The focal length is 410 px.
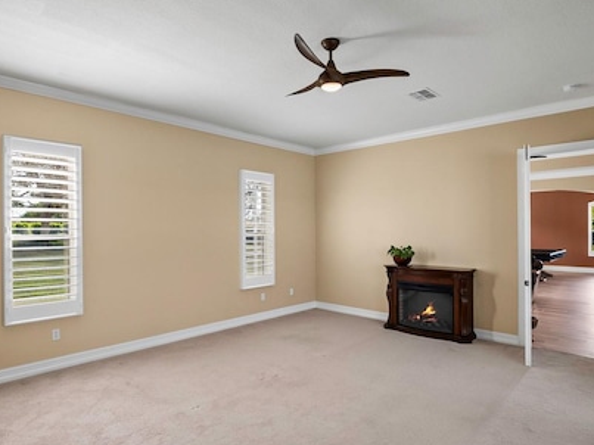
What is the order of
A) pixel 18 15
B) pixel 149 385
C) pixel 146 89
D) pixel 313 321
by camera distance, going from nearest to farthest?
1. pixel 18 15
2. pixel 149 385
3. pixel 146 89
4. pixel 313 321

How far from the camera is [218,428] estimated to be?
9.55ft

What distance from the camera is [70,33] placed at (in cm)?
318

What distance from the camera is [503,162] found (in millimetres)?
5322

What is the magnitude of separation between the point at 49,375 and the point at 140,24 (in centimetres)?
342

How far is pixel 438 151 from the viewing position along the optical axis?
5942mm

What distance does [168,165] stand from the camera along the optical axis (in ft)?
17.5

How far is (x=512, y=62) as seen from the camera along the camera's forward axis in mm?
3743

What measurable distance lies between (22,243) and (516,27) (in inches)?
186

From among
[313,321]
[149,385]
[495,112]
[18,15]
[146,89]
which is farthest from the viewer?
[313,321]

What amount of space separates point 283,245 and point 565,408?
4.49m

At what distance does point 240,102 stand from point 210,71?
932mm

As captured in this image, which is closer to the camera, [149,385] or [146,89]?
[149,385]

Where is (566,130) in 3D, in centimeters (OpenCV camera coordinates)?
(317, -106, 488)

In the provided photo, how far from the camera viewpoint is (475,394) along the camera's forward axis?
3517mm

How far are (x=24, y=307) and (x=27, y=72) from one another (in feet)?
7.38

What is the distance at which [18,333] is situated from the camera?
396cm

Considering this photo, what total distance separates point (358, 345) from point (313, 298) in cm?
241

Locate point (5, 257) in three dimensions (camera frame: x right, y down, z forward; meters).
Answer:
(-2.80, 0.35, 3.90)

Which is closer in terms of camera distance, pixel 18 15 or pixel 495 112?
pixel 18 15

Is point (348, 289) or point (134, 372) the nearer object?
point (134, 372)

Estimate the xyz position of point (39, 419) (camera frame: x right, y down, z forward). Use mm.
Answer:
(-2007, 1540, 3074)

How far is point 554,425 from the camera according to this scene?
9.66 ft
